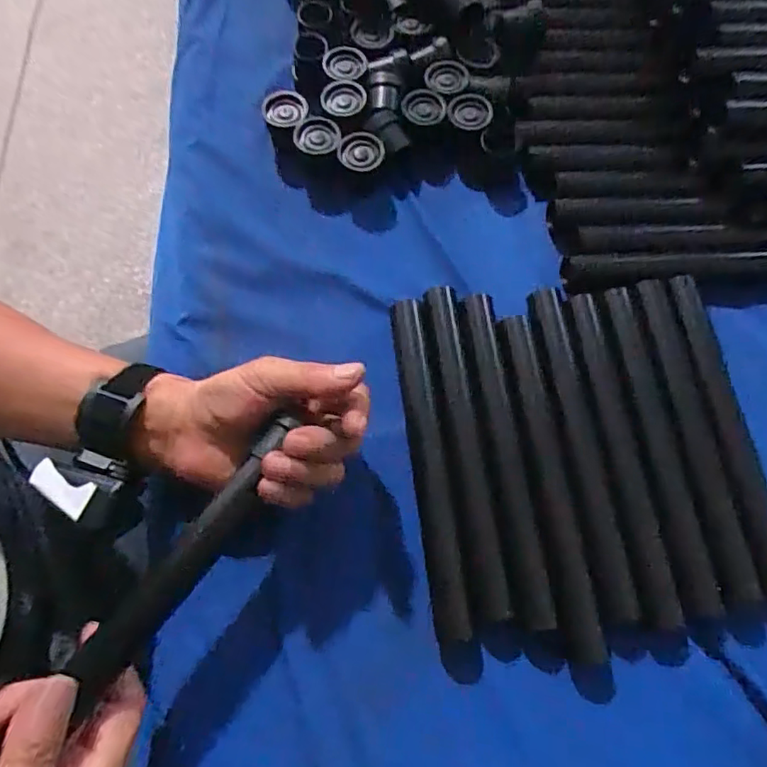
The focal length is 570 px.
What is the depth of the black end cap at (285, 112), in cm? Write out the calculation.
Edge pixels: (261, 109), (308, 109)
Physical size ≈ 3.7 cm
Size in pixels = 308 - 261 = 47 px
Depth = focal length * physical size / size in pixels = 570 * 3.7 / 47 = 44.9 cm
